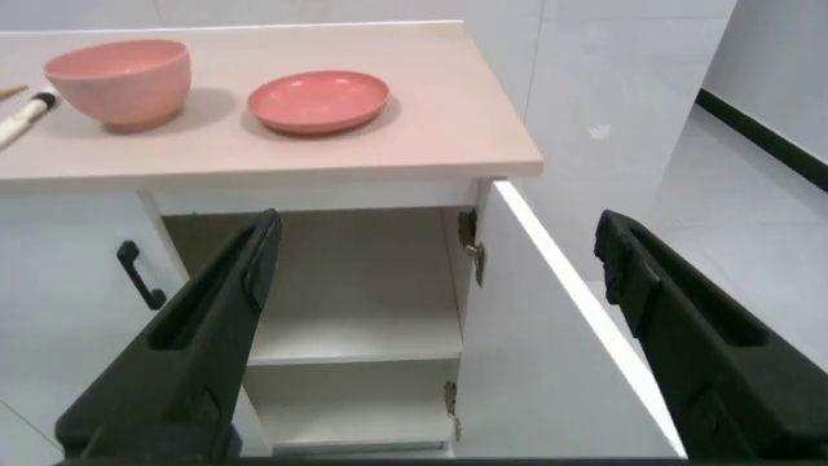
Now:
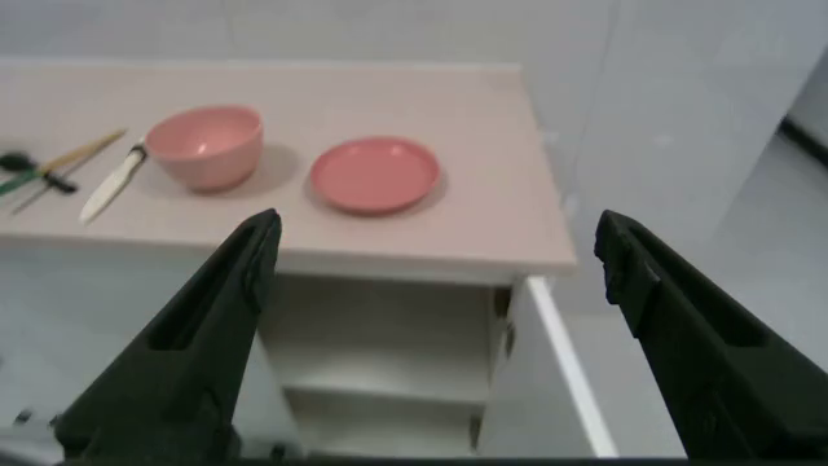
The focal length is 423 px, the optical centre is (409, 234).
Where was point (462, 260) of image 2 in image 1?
[424, 165]
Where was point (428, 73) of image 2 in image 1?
[369, 27]
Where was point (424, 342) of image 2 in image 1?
[388, 302]
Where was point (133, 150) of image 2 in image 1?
[35, 99]
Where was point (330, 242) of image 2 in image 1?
[276, 161]
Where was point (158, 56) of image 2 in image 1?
[65, 23]
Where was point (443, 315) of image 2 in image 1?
[405, 274]
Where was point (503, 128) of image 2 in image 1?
[452, 64]
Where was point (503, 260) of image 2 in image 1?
[468, 162]
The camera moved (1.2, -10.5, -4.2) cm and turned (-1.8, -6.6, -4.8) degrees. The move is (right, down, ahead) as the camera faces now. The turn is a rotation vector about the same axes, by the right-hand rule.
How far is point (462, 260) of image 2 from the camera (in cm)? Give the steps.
In image 1: (424, 165)
Lens distortion: small
Corrected for the turn = (424, 165) rotated by (1.8, 6.6, 4.8) degrees = (480, 154)
Parallax in y = 154 − 260 = -106 px
Pixels from centre = 154 − 234 = -80 px
Depth = (focal length × move down − pixels from centre × move ahead) / parallax = (423 × (-10.5) − (-80) × (-4.2)) / (-106) = (-4441.5 − 336) / (-106) = -4777.5 / (-106) = 45.1 cm
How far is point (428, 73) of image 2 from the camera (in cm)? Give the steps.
In image 1: (369, 27)
Lens distortion: small
Corrected for the turn = (369, 27) rotated by (1.8, 6.6, 4.8) degrees = (436, 10)
Parallax in y = 10 − 73 = -63 px
Pixels from centre = 10 − 234 = -224 px
Depth = (focal length × move down − pixels from centre × move ahead) / parallax = (423 × (-10.5) − (-224) × (-4.2)) / (-63) = (-4441.5 − 940.8) / (-63) = -5382.3 / (-63) = 85.4 cm
